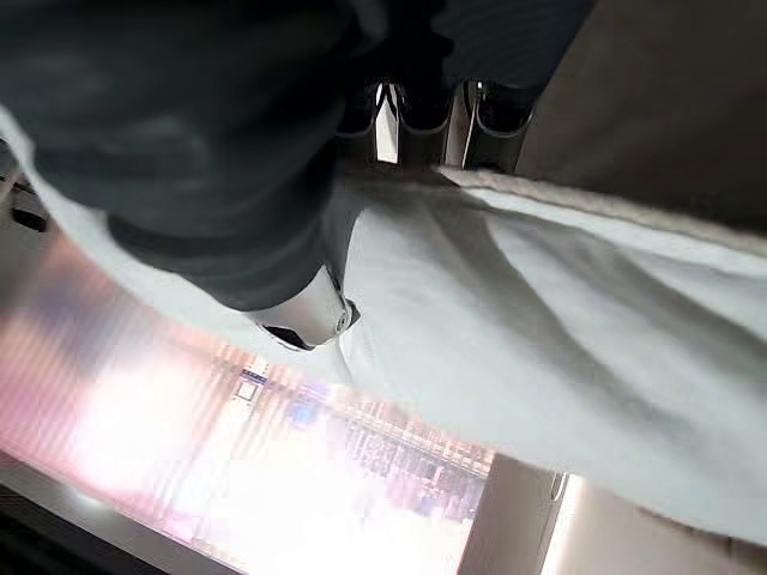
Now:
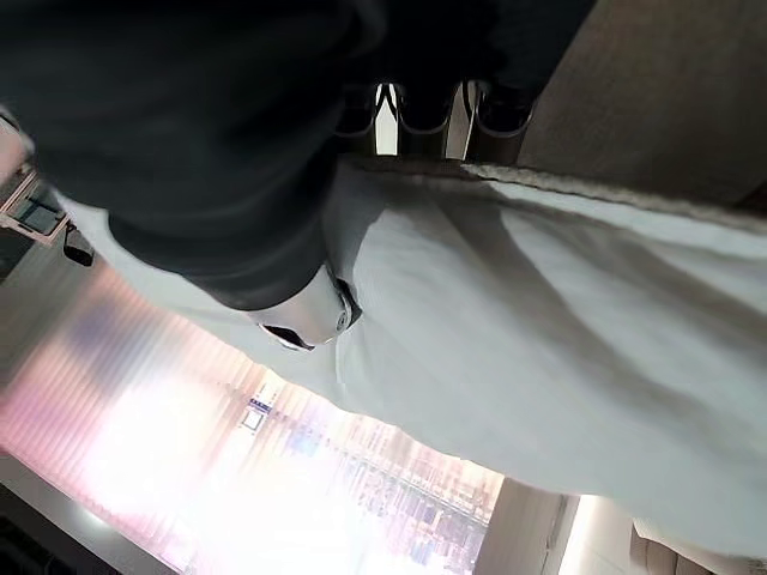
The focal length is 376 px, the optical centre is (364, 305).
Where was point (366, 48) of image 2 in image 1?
on the gripper
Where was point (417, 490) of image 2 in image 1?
[418, 449]
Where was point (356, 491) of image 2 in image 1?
[358, 454]
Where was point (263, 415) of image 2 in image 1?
[257, 385]
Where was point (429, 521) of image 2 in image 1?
[430, 477]
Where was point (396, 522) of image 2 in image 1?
[398, 480]
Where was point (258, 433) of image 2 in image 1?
[254, 403]
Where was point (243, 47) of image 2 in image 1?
on the gripper
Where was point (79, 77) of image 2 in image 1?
on the gripper
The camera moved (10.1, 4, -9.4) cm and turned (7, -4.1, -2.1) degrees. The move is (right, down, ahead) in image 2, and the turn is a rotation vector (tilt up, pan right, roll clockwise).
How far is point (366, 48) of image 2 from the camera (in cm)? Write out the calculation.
Same point in image 1: it moves with the camera, so can't triangulate
Estimated depth ~ 7.9 cm
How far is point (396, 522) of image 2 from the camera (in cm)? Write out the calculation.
Same point in image 1: (398, 480)
Lens distortion: small
Corrected for the turn = (398, 480) rotated by (-7, 4.1, 2.1) degrees = (421, 543)
Disparity in x = 421 - 396 = 25 px
Pixels from centre = 421 - 364 = 57 px
Depth = (focal length * move right - pixels from centre * move ahead) / disparity = (376 * 10.1 - 57 * (-9.4)) / 25 = (3797.6 - (-535.8)) / 25 = 4333.4 / 25 = 173.3 cm
